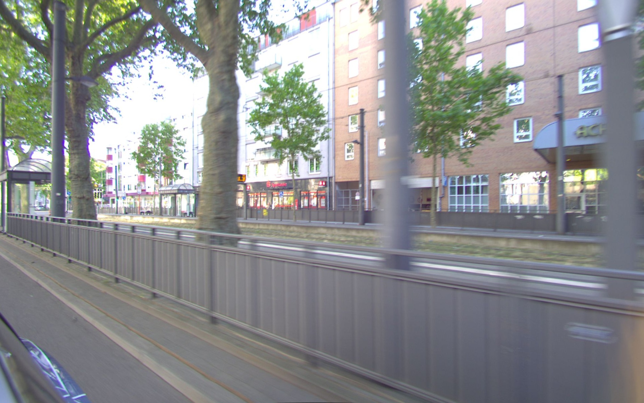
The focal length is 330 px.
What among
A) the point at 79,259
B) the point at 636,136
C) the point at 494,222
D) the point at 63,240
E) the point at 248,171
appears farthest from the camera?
the point at 248,171

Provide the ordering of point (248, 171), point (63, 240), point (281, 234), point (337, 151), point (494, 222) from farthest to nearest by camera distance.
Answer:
1. point (248, 171)
2. point (337, 151)
3. point (281, 234)
4. point (494, 222)
5. point (63, 240)

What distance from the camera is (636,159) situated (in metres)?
2.96

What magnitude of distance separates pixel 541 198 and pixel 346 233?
666 inches

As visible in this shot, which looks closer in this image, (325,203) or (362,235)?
(362,235)

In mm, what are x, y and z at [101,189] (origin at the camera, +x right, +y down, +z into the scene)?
(-36658, -1724, 56902)

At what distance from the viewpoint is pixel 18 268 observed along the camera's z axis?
744 centimetres

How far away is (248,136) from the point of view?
1794 inches

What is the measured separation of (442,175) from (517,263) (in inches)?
822

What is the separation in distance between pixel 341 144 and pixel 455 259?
1069 inches

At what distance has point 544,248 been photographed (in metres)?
11.1

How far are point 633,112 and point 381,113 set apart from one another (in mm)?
2458

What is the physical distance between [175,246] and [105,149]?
8155cm

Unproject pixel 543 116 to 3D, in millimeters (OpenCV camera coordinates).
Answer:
(16075, -5783, 23792)

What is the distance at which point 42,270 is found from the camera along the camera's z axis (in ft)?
23.1

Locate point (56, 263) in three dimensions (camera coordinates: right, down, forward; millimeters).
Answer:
(-5753, 1342, 7387)

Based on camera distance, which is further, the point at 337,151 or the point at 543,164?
the point at 337,151

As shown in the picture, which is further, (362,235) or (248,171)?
(248,171)

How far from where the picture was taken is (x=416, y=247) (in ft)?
39.0

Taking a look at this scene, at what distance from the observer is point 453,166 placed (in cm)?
2772

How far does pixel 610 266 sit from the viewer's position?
10.1 ft

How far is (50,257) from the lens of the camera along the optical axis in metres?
8.15

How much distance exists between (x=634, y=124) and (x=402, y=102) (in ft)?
7.77
